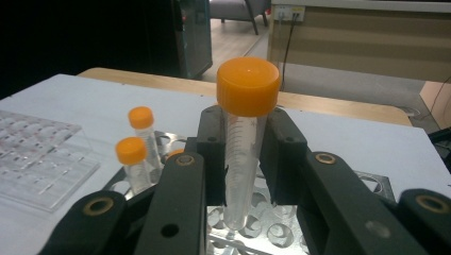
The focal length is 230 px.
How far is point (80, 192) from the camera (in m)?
0.291
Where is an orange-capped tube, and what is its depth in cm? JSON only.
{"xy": [248, 82], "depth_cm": 6.7}
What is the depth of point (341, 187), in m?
0.061
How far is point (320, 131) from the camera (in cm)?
38.2
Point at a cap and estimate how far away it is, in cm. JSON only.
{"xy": [130, 147], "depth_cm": 16.6}
